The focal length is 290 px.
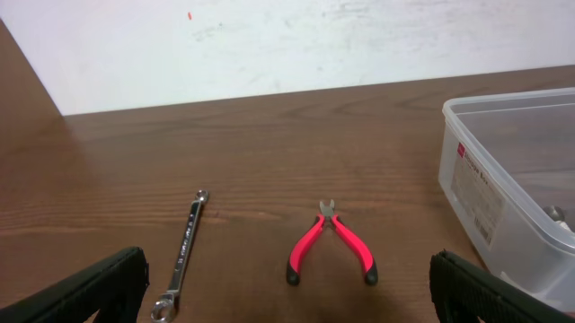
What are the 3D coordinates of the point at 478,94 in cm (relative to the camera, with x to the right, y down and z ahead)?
(32.8, -11.8, 50.3)

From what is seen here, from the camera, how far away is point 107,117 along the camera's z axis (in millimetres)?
620

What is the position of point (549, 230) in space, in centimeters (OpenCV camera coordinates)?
(15.9, 4.2, 17.7)

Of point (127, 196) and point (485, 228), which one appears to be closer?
point (485, 228)

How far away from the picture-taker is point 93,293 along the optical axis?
0.232ft

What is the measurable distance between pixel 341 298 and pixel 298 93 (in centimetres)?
43.3

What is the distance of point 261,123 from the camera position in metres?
0.514

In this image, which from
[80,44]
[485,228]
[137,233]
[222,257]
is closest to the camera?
[485,228]

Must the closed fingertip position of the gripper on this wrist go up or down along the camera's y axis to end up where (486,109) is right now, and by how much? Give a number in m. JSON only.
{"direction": "up", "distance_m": 0.089}

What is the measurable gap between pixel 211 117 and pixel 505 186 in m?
0.477

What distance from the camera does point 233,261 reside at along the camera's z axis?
29.0 centimetres

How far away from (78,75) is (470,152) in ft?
2.297

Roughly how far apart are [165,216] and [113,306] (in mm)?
290

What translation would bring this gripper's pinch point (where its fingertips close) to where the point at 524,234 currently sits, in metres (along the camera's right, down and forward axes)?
(0.164, 0.017, 0.105)

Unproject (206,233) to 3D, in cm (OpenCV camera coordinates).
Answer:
(-9.3, 7.9, 32.4)

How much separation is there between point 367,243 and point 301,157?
167 mm

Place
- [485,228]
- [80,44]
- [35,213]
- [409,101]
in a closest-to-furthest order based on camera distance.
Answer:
[485,228] < [35,213] < [409,101] < [80,44]

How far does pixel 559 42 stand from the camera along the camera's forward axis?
0.531 meters

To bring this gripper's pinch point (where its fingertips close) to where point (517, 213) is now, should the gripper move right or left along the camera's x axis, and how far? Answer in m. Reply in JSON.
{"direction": "right", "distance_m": 0.161}

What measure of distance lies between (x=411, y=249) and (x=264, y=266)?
141 mm

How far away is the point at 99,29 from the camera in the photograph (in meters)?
0.537

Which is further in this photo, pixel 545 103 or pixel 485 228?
pixel 545 103

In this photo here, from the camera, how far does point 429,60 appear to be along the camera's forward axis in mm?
556

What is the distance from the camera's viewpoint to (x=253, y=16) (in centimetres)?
51.8

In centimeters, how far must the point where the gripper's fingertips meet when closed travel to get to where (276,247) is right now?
21.0

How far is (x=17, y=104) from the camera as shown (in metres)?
0.555

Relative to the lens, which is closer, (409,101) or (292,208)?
(292,208)
